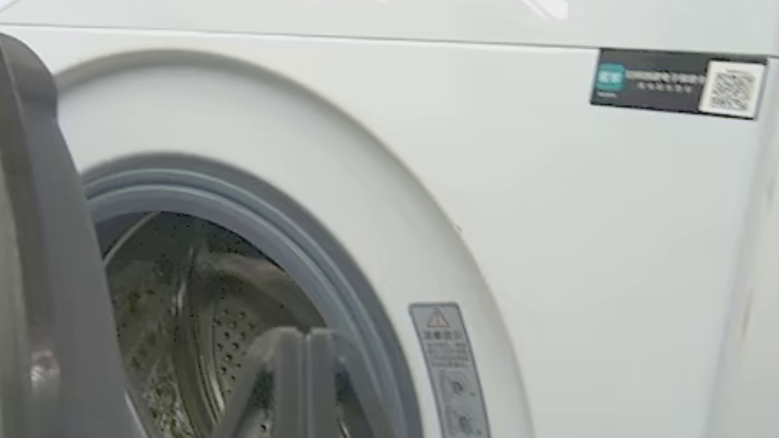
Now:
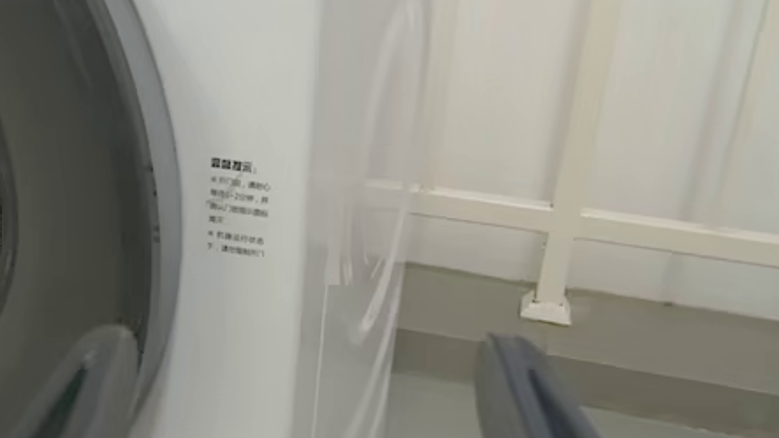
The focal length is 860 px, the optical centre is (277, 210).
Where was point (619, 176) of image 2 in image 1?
out of view
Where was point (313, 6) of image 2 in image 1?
[706, 383]
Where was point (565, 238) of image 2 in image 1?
out of view
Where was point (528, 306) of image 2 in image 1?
out of view
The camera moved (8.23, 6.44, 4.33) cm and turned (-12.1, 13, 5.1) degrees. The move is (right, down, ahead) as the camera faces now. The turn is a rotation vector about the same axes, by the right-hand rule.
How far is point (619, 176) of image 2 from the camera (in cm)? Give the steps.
In image 1: out of view, so can't triangulate
Depth by eye ≈ 112.3 cm
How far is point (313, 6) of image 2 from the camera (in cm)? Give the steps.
In image 1: (706, 383)
Lens distortion: small
With the camera's turn undone = (706, 383) rotated by (12.1, -13, -5.1) degrees = (483, 165)
Shift in x = 483 − 313 = 170 px
Pixels from centre = 483 − 277 = 206 px
Depth = (focal length × move right − pixels from centre × move ahead) / shift = (860 × 8.23 − 206 × 4.33) / 170 = (7077.8 − 891.98) / 170 = 6185.82 / 170 = 36.4 cm
